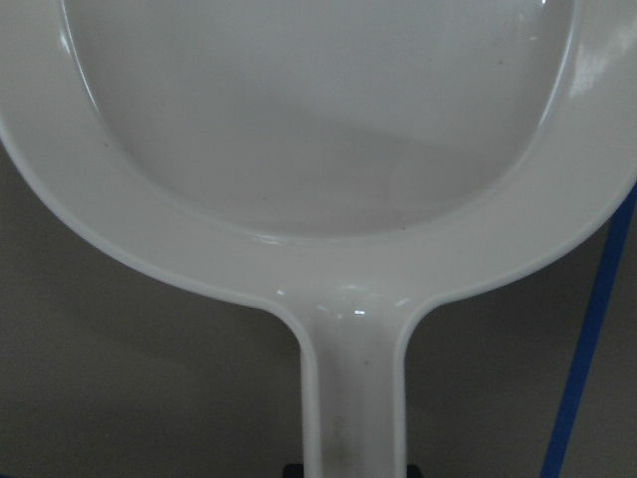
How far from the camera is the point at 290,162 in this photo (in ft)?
0.622

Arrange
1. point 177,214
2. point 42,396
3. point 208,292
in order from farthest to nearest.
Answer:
point 42,396, point 177,214, point 208,292

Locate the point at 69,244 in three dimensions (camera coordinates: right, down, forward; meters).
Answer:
(-0.123, 0.001, 0.228)

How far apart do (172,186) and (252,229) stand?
35mm

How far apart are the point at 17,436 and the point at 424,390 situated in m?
0.210

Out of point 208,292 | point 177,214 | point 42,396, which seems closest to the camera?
point 208,292

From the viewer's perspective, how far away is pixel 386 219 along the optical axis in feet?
0.608

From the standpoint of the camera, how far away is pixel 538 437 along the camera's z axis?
0.803 feet

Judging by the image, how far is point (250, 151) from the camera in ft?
0.618

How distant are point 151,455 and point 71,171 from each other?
158mm

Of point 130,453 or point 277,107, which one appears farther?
point 130,453

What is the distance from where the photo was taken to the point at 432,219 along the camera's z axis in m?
0.184

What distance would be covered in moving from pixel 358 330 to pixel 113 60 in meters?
0.138

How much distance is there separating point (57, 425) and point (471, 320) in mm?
218

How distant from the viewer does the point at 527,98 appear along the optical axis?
0.634 feet

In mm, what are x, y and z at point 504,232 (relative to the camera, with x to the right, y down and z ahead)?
(67, -3, 168)

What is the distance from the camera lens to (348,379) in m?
0.145

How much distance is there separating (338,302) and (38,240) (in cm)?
16.5

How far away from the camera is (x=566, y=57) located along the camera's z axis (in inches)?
7.49

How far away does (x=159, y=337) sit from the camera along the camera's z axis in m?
0.233

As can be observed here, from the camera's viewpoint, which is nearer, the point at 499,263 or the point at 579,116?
the point at 499,263

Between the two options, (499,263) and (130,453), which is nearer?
(499,263)

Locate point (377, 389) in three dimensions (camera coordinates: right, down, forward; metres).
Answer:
(0.018, 0.046, 0.145)
